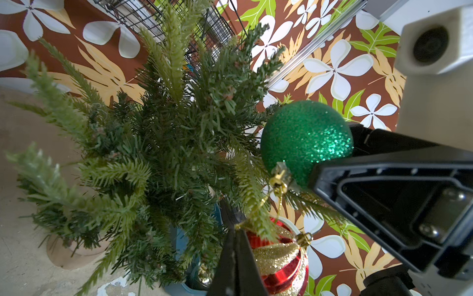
Is the green bauble @ <306, 137> to the gripper's left or to its right?
Answer:
right
Distance and direction, both horizontal and vertical, from the gripper's aim to the red bauble @ <281, 259> (cm)?
Answer:
right by 3.8, down by 5.0
tcp to the green bauble @ <306, 137> along the approach axis, how far
(Unit: cm) Leave out the unit.
Answer:
2.1
How much further along its pointing direction must the tool tip go to reach the level of the red bauble @ <281, 259> (cm)? Leave out the unit.
Answer:
1.9
